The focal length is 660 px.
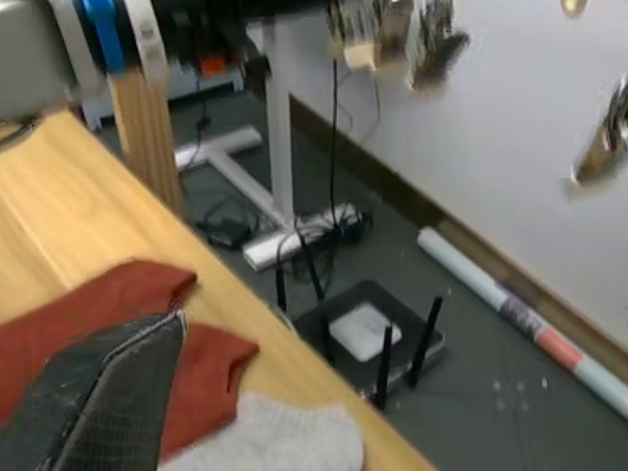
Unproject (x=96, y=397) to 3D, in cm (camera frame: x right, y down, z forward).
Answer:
(-2.4, 1.8, 7.4)

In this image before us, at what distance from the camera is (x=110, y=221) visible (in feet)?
1.841

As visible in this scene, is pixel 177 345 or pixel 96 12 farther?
pixel 96 12

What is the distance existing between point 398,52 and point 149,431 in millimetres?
275

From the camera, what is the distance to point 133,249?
1.739 ft

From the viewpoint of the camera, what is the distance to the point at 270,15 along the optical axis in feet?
1.024

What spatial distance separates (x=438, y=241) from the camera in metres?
1.412

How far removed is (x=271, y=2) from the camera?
0.306 m

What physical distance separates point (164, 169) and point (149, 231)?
4.97 inches

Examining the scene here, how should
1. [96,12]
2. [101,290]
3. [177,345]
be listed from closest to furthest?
1. [177,345]
2. [96,12]
3. [101,290]

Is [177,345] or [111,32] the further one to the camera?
[111,32]

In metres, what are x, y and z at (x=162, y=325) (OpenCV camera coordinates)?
(-0.022, 0.013, 0.098)

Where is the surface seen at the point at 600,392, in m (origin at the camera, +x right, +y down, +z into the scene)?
(0.513, 0.282, 1.134)

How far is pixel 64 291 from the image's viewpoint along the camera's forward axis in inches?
19.47

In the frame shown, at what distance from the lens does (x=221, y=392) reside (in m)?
0.409

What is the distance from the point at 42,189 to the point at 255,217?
2.931 ft

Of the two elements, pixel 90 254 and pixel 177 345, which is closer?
pixel 177 345

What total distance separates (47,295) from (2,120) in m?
0.242

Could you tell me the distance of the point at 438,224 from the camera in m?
1.466

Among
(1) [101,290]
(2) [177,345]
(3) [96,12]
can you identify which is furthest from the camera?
(1) [101,290]

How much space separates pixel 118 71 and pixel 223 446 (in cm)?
21.5

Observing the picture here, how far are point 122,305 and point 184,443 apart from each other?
0.434ft

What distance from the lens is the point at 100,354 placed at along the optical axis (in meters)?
0.082
